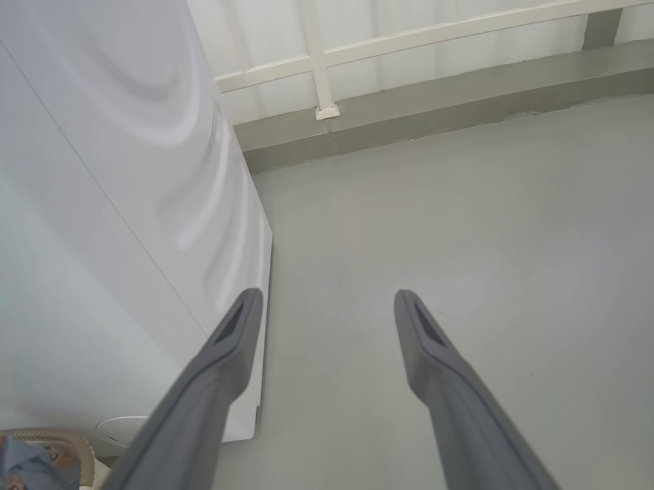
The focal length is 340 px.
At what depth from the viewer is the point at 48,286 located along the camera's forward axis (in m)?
0.20

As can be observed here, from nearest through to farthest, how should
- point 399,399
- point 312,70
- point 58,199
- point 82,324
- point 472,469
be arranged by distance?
point 472,469 → point 58,199 → point 82,324 → point 399,399 → point 312,70

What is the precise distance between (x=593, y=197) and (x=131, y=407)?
0.79 m

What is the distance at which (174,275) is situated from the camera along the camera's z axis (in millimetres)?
285

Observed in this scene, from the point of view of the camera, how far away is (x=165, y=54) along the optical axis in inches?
14.36

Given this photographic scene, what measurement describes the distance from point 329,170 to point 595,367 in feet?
2.42

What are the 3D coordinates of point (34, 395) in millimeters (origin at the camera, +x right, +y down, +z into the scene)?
(-270, 138, 282)

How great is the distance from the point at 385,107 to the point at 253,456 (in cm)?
95.4

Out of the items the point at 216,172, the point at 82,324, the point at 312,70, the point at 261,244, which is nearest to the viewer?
the point at 82,324

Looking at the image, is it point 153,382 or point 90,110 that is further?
point 153,382

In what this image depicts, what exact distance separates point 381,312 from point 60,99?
44.6cm

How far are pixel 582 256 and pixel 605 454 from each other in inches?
11.99

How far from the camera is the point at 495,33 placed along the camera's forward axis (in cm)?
104.3

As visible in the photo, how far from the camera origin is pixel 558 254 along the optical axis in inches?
20.94

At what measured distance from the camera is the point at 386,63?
3.516 ft

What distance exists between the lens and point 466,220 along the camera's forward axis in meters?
0.65

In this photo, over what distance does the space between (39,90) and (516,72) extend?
1.19 m

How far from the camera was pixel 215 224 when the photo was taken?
1.342 feet

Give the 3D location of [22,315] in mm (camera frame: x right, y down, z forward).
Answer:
(-207, 47, 213)

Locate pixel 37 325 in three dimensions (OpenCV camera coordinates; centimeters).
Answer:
(-20.2, 5.6, 22.0)

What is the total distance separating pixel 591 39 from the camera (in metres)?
1.06

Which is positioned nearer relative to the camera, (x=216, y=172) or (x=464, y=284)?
(x=216, y=172)

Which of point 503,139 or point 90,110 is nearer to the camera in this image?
point 90,110
